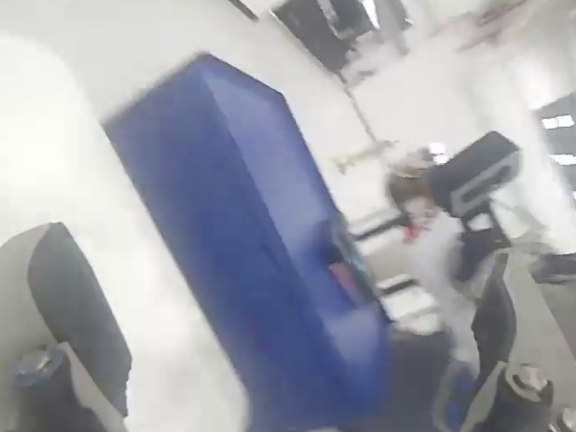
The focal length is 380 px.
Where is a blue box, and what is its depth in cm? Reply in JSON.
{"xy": [241, 215], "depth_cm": 61.2}
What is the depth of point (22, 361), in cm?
7.9
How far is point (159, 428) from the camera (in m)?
0.438
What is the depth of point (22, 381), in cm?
7.4
